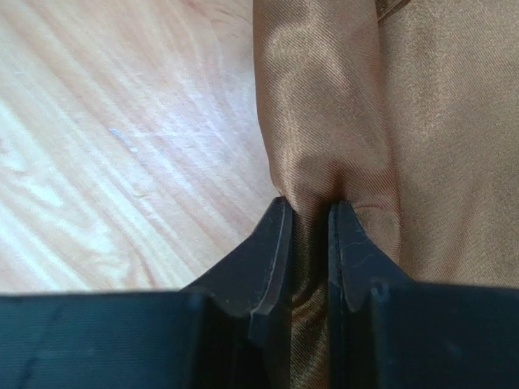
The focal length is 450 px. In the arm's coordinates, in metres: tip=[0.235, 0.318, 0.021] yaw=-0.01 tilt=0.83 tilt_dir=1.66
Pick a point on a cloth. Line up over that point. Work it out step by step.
Cloth: at (511, 89)
Where the gripper would land: (310, 207)
Offset right in the picture ~ 0.068 m
Offset up in the picture ~ 0.040 m
Picture right, in the arm's axes = (cos(yaw), sin(yaw)) = (cos(-0.01), sin(-0.01)) = (1.000, -0.010)
Picture up, in the arm's axes = (-sin(yaw), cos(yaw)) = (0.010, 1.000)
Move = offset right * picture right + offset up * picture up = 0.068 * (1.000, -0.010) + 0.040 * (0.010, 1.000) = (0.068, 0.039) m
Target = tip + move = (0.235, 0.318) + (0.068, 0.039) = (0.303, 0.357) m
Distance to move = sqrt(0.068**2 + 0.039**2) = 0.078 m
Lined up before moving (within 0.02 m)? 0.078 >= 0.02, so no
